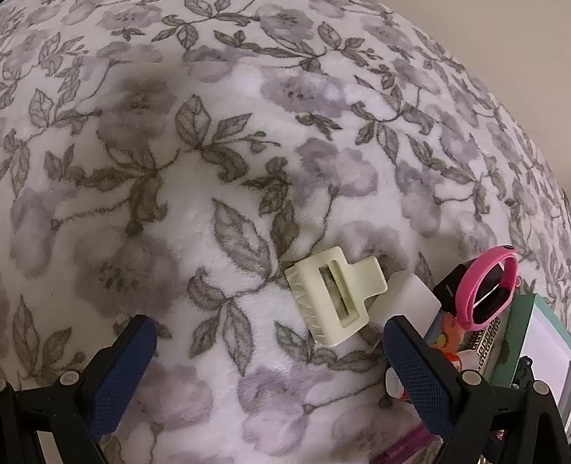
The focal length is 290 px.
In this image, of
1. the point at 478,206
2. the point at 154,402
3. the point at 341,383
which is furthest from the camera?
the point at 478,206

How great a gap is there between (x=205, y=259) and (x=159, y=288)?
1.32 inches

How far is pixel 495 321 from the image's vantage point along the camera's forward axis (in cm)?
20.2

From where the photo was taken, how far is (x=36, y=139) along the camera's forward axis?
0.154 meters

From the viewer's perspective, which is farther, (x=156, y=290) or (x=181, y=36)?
(x=181, y=36)

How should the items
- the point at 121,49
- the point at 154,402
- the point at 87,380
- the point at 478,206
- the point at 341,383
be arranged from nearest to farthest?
the point at 87,380 < the point at 154,402 < the point at 341,383 < the point at 121,49 < the point at 478,206

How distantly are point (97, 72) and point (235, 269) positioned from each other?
20.8 cm

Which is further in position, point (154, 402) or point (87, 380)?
point (154, 402)

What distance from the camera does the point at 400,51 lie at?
0.931ft

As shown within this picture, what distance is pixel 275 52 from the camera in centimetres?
22.9

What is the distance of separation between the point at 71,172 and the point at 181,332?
13.6cm

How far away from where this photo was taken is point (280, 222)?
0.616 feet

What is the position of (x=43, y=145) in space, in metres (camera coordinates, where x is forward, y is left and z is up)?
(0.155, 0.186, 0.069)

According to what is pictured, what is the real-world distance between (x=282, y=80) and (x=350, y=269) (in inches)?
6.21

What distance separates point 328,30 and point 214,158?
0.212 metres

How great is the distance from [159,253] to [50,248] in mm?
80

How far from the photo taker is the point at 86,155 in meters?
0.163

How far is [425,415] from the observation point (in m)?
0.071

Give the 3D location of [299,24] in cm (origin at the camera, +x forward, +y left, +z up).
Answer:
(25.1, -1.9, 22.5)

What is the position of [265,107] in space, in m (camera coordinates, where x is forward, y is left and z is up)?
(0.208, 0.015, 0.097)

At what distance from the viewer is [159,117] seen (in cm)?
18.4

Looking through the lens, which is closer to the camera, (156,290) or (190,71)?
(156,290)

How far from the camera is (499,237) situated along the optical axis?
245mm
